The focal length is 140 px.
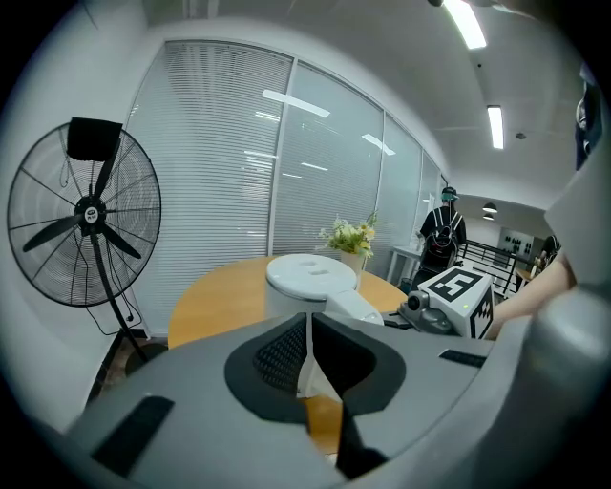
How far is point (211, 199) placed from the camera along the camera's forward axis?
753 millimetres

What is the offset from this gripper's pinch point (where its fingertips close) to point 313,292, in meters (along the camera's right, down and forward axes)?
(0.000, -0.001, 0.040)

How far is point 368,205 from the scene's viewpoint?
1345mm

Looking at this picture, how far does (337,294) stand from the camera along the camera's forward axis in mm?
145

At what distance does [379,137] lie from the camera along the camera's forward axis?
3.956 feet

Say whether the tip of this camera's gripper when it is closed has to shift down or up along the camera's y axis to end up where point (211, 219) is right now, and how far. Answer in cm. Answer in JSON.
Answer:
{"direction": "up", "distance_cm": 20.7}

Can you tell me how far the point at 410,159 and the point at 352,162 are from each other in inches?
46.67

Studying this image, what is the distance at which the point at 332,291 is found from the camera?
0.499 feet

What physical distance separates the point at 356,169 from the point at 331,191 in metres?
0.353

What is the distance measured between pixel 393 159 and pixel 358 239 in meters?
1.652

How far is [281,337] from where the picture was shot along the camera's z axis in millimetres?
69

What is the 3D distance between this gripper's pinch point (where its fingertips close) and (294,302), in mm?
50

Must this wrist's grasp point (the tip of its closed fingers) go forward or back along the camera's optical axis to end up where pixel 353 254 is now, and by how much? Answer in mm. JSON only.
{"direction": "forward", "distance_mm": 266}

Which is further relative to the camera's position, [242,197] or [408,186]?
[408,186]

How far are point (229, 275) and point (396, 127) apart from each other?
7.385 feet

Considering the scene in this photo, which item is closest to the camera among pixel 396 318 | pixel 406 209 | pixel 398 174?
pixel 396 318

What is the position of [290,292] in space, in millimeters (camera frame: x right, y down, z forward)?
(-17, 54, 154)

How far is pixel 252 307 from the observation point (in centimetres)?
45.0

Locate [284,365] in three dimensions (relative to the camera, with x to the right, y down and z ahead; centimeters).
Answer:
(-1.2, 6.9, 6.7)

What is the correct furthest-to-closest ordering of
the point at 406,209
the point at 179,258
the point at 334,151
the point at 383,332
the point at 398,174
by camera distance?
the point at 406,209
the point at 398,174
the point at 334,151
the point at 179,258
the point at 383,332

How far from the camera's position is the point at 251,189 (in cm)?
85.0

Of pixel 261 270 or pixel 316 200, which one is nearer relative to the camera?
pixel 261 270

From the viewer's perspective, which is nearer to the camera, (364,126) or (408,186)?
(364,126)

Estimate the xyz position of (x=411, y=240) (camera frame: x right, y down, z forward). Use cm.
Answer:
(166.5, -6.4, 197.2)

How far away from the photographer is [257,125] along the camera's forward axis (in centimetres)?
74.4

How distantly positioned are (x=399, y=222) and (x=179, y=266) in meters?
2.289

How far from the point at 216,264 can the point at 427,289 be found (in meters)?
1.032
